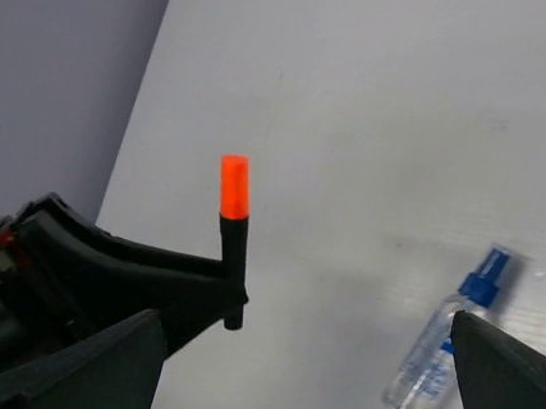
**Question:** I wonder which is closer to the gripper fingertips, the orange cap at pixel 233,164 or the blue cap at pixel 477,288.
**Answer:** The orange cap

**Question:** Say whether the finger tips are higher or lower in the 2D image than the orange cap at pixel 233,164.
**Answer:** Lower

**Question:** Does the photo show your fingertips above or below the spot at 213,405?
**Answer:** Above

